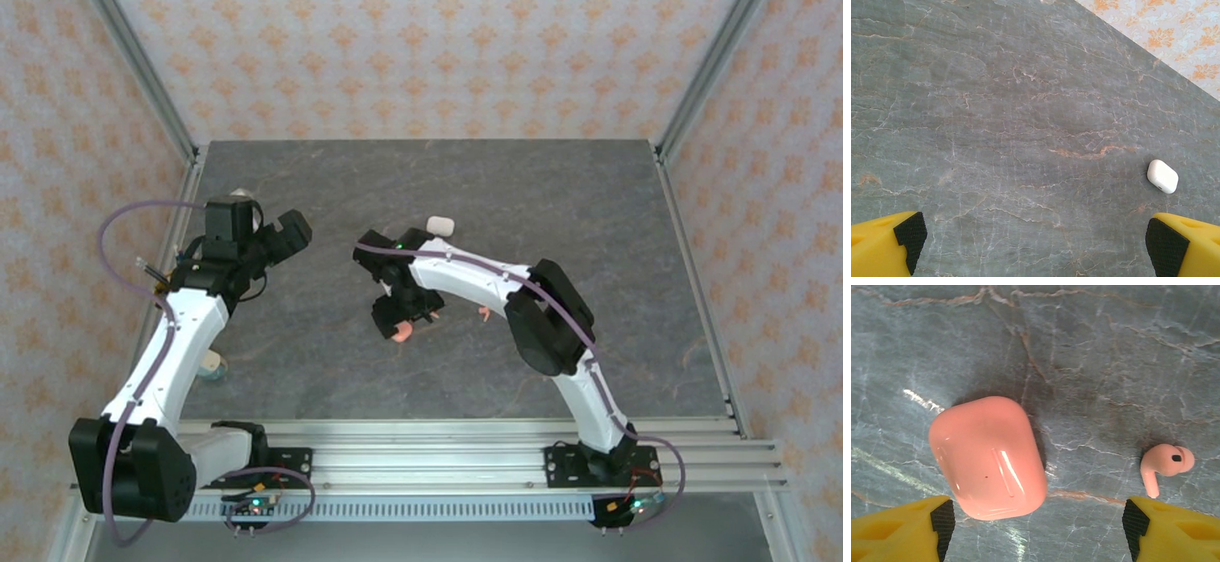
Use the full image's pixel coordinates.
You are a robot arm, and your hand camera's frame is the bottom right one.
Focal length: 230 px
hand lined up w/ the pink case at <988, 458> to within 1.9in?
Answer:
Yes.
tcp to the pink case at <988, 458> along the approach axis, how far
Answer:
0.009m.
